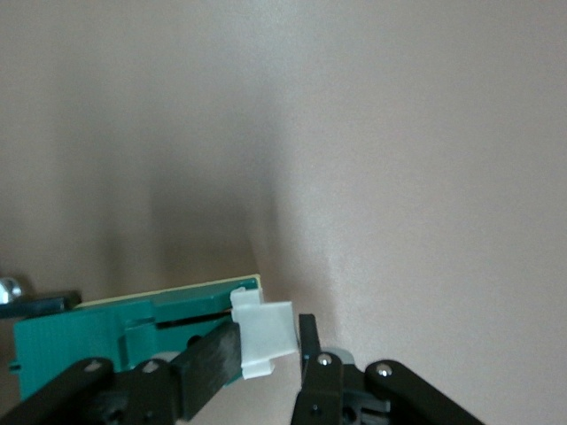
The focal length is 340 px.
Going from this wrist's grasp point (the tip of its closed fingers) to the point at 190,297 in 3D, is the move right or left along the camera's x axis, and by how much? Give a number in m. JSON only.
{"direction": "left", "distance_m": 0.034}

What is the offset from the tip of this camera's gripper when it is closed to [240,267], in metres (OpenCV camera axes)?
(-0.016, -0.028, 0.038)

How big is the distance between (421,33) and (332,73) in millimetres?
65

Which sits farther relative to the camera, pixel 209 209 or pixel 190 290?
pixel 209 209

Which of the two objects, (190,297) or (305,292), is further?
(305,292)

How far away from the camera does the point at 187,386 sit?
0.341 ft

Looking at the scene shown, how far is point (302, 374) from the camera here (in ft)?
0.41

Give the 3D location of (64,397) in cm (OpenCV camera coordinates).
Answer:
(-6.3, 5.2, 9.7)

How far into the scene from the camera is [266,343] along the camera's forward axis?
0.493 ft

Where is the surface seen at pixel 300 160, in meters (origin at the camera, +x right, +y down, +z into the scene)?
(0.009, -0.032, 0.208)

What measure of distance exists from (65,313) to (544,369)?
27.2 centimetres

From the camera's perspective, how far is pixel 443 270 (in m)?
0.21

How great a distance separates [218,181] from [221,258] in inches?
1.80

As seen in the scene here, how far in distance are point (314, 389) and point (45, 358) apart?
14.0 centimetres

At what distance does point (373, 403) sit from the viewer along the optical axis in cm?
10.4

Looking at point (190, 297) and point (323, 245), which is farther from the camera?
point (323, 245)

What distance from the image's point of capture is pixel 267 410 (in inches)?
7.73

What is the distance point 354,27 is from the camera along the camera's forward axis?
8.53 inches

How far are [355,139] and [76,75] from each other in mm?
173

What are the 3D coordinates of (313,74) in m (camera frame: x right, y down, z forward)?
(0.017, -0.087, 0.213)

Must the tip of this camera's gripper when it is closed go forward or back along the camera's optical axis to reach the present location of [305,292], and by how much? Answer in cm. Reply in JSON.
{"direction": "forward", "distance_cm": 3.9}

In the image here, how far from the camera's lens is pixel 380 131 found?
212 millimetres

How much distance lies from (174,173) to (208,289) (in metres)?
0.07

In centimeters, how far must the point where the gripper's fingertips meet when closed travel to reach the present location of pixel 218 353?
3.7

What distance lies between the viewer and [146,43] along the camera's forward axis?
0.683 feet
